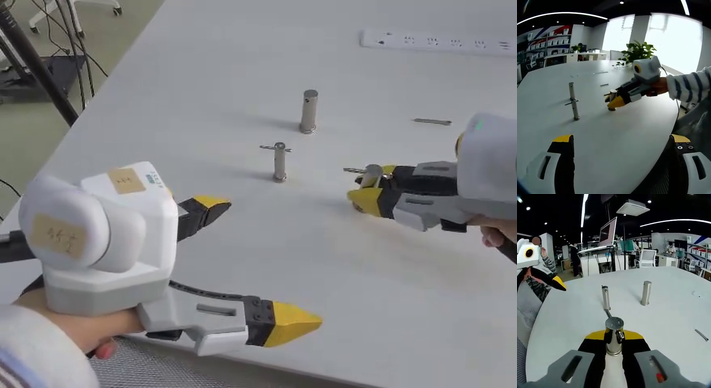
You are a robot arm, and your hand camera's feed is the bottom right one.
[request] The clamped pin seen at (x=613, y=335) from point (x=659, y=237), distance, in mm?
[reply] 6404
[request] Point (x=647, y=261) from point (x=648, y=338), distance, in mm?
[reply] 2266
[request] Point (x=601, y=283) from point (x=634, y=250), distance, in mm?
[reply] 1535
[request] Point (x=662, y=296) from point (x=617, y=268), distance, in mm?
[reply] 1902
